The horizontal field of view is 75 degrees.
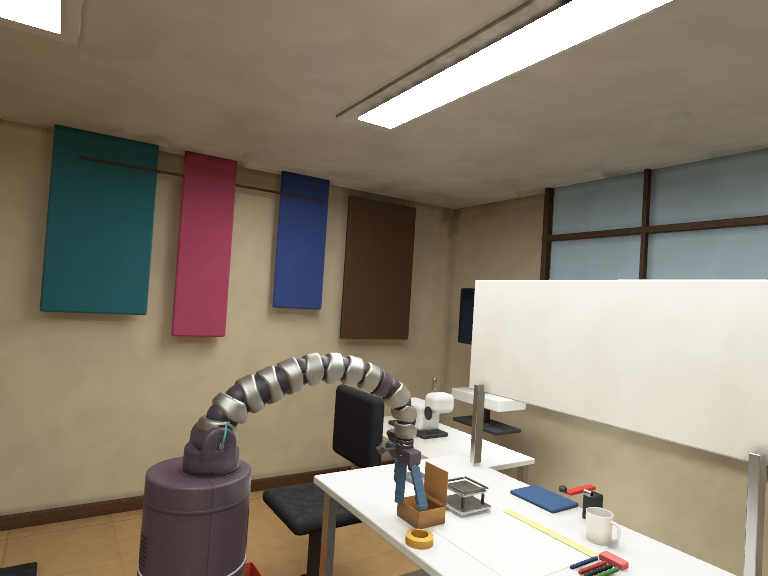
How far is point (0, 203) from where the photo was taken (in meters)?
3.319

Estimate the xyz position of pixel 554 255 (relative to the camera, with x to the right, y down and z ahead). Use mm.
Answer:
(1413, -269, 4171)

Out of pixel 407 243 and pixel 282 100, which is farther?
pixel 407 243

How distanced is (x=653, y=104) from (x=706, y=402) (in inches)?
60.46

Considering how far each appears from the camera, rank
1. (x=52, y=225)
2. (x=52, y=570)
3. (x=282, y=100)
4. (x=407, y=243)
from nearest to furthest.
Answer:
(x=282, y=100) → (x=52, y=570) → (x=52, y=225) → (x=407, y=243)

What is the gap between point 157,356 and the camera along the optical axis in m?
3.850

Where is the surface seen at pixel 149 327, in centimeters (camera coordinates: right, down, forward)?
(-177.9, 30.0, 381.7)

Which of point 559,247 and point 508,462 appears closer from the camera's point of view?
point 508,462

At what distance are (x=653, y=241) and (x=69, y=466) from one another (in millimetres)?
4378

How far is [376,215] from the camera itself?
470.9 cm

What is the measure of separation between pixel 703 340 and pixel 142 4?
2.290m

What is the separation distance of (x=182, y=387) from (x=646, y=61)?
144.92 inches

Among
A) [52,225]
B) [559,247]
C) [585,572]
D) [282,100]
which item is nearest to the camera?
[585,572]

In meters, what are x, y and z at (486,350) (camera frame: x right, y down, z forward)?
(0.499, 0.304, 2.447)

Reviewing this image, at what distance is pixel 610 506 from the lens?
372.3cm

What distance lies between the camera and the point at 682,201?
3335 mm

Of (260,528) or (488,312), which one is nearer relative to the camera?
(488,312)

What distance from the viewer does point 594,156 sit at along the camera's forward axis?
3312mm

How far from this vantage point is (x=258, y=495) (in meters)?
4.144

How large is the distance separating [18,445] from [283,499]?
2.034 m

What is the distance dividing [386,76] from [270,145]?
1444 millimetres

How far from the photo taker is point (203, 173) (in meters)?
3.855

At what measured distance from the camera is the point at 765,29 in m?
1.767
